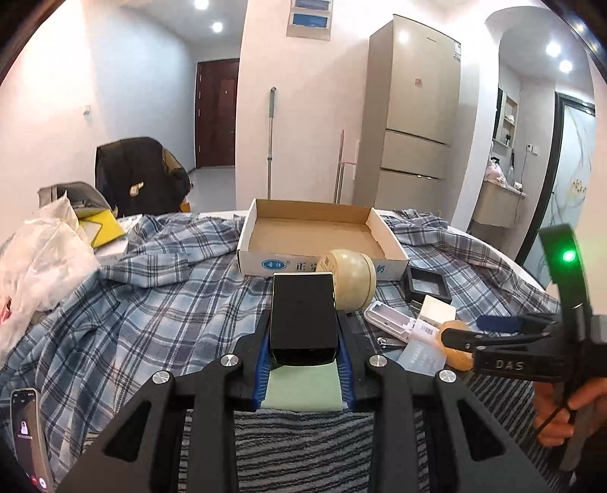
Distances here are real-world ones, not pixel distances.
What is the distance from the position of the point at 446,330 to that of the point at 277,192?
173.2cm

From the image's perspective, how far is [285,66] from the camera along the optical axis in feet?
4.14

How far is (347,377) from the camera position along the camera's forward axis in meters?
0.07

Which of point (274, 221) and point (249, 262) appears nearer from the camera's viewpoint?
point (249, 262)

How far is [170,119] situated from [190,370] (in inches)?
143.03

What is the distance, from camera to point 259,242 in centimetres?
38.2

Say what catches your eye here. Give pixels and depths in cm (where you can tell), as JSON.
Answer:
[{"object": "phone", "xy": [27, 429]}, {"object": "small black box", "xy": [304, 303], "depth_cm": 10.8}, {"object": "plastic bag", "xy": [38, 258]}, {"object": "open cardboard box", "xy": [315, 261], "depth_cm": 29.3}]

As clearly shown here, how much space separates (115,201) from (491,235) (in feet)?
10.78

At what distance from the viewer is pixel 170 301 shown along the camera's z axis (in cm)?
25.8

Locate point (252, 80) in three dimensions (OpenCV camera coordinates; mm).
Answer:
(-368, -1265, 1298)

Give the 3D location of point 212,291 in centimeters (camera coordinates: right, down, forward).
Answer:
(-11.8, 4.6, 28.5)

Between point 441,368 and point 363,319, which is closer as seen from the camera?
point 441,368

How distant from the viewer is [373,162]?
54.80 inches

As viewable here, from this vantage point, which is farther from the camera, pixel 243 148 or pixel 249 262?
pixel 243 148

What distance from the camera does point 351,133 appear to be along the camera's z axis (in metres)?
1.58

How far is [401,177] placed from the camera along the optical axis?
131.8 cm

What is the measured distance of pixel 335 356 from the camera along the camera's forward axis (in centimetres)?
9.6

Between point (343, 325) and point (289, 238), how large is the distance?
0.31 meters
